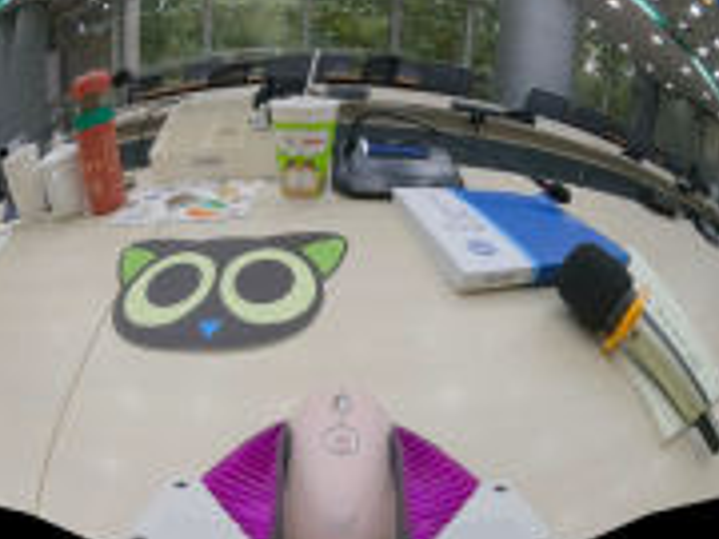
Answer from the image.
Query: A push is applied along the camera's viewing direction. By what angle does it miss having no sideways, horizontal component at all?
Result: about 55 degrees
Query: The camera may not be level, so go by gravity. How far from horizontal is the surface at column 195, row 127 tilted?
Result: about 29 degrees
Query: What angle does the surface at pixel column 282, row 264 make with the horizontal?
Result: about 1 degree
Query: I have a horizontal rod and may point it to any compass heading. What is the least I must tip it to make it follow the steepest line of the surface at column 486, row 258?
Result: about 3 degrees
